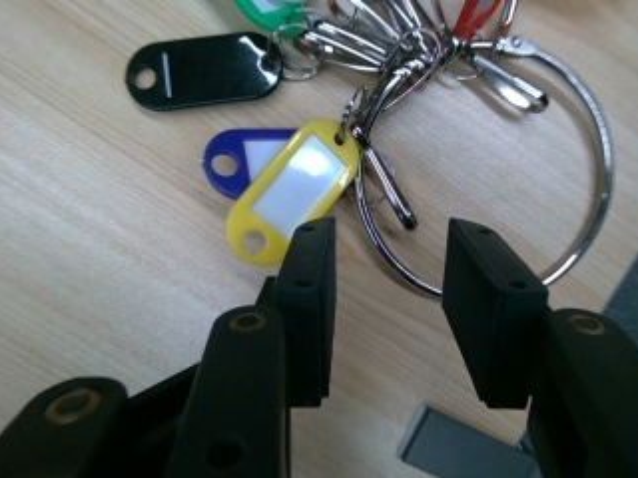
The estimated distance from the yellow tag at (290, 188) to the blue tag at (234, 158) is 2.1 centimeters.
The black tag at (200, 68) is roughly 2.0 centimeters across.
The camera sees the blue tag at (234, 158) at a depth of 13.7 centimeters.
